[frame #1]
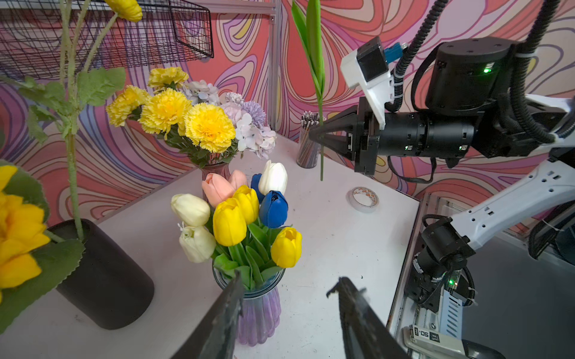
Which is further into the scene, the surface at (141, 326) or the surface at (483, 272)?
the surface at (483, 272)

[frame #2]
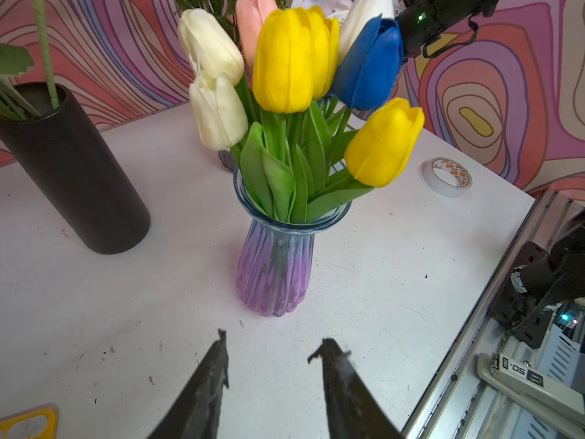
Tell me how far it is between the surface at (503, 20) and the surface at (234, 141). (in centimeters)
69.1 centimeters

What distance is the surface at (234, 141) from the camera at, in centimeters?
15.4 centimeters

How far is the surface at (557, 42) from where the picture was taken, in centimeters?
50.3 centimeters

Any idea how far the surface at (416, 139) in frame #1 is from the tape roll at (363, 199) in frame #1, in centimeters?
44.2 centimeters

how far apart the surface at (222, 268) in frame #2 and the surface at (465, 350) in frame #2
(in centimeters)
37.5 centimeters

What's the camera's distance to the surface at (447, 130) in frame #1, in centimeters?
24.2 centimeters

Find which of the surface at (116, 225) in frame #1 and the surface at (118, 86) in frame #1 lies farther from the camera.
the surface at (116, 225) in frame #1

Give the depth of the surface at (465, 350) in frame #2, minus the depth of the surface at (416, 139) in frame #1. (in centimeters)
12.5 centimeters

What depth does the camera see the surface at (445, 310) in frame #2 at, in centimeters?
40.6 centimeters

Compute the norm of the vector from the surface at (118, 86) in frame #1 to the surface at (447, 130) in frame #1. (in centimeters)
44.1 centimeters

